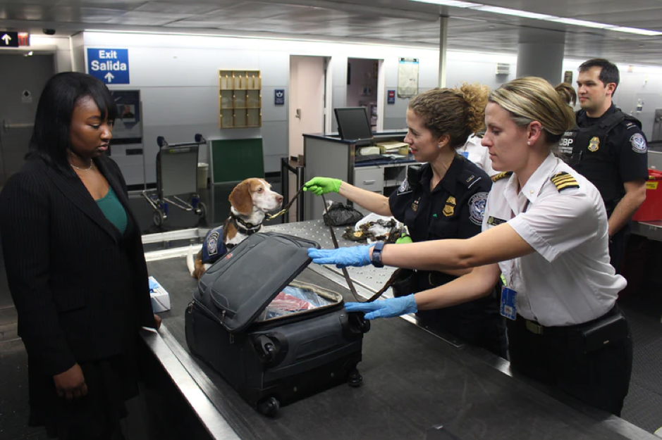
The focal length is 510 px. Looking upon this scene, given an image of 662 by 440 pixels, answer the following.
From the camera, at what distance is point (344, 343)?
1617 millimetres

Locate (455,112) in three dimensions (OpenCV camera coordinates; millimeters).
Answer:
(481, -416, 1973)

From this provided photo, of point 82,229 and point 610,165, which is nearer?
point 82,229

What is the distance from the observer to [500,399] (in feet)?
5.24

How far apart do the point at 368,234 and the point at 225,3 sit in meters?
2.66

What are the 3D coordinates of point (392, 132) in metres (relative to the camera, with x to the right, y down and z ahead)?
(0.75, -1.06, 6.23)

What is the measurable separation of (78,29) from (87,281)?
26.0 feet

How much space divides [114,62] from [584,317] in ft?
31.0

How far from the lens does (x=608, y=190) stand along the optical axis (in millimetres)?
3410

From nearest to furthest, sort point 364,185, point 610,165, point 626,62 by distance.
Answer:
point 610,165
point 364,185
point 626,62

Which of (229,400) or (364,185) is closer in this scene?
(229,400)

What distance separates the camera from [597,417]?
1.52m

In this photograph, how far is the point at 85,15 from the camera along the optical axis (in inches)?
241

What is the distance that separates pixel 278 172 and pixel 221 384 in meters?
9.82

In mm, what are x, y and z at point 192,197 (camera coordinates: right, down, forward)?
(-2197, -357, 8086)

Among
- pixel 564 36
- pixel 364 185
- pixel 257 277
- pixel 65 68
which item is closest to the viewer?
pixel 257 277

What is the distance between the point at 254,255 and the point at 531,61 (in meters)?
7.06

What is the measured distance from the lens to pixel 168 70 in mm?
9719

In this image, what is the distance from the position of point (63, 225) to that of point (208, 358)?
2.12ft

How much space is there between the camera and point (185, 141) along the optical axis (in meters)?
10.1

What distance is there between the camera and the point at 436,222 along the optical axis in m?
2.02

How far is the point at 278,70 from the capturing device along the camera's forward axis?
10.8 m

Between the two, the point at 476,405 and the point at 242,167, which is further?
the point at 242,167
